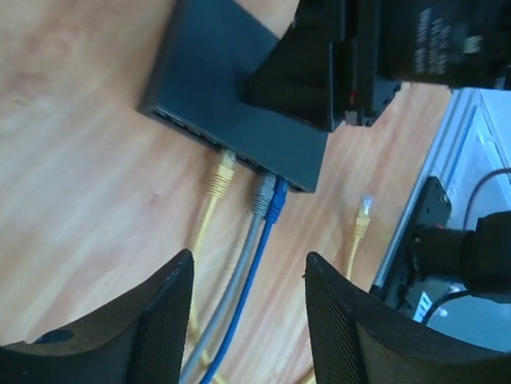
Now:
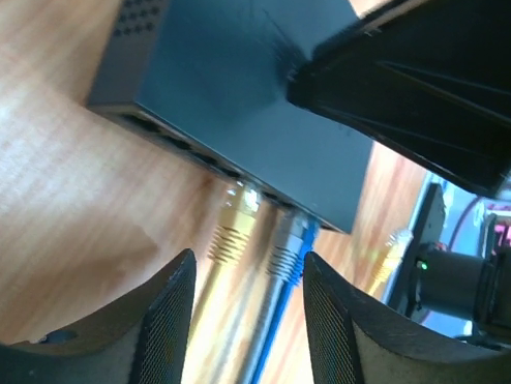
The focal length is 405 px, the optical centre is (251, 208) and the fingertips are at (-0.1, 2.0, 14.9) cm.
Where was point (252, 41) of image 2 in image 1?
[220, 65]
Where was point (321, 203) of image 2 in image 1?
[281, 165]
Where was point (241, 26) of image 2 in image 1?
[213, 56]
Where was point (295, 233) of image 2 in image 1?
[267, 186]
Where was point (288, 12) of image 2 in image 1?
[240, 49]
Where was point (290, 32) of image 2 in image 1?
[243, 60]
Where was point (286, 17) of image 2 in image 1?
[239, 51]
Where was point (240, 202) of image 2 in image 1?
[222, 160]
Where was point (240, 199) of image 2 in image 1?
[222, 158]
